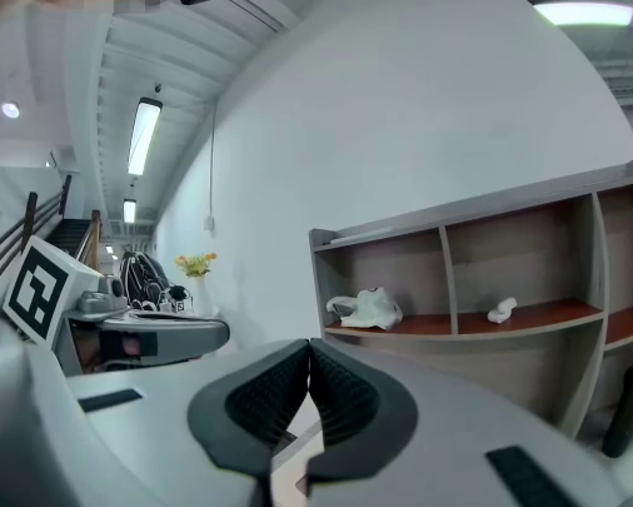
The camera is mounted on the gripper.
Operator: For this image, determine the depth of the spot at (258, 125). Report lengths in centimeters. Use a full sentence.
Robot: The spot at (258, 125) is at a depth of 89.8 cm.
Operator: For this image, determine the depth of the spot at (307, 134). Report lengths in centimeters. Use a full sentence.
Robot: The spot at (307, 134) is at a depth of 68.3 cm.
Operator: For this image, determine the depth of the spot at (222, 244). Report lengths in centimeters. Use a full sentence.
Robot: The spot at (222, 244) is at a depth of 114.1 cm.
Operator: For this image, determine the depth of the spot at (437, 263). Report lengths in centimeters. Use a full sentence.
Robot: The spot at (437, 263) is at a depth of 42.3 cm.
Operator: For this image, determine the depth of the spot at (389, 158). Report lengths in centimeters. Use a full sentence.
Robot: The spot at (389, 158) is at a depth of 49.0 cm.
